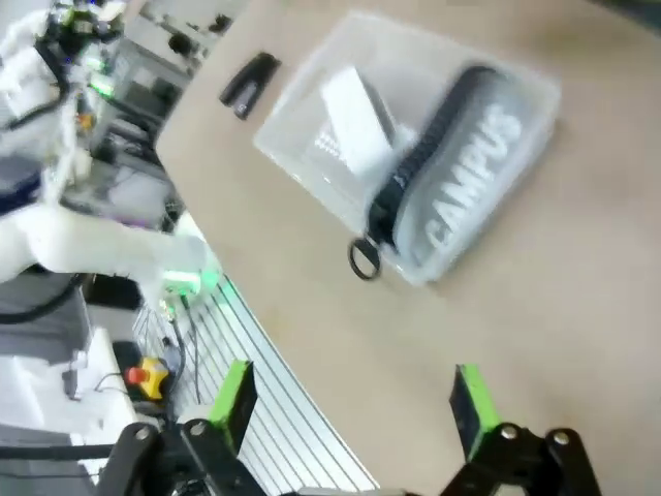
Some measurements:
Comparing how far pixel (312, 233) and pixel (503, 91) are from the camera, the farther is pixel (312, 233).
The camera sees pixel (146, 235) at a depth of 28.3 inches.
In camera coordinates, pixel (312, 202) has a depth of 18.6 inches.
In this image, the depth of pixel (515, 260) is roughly 12.4 inches.
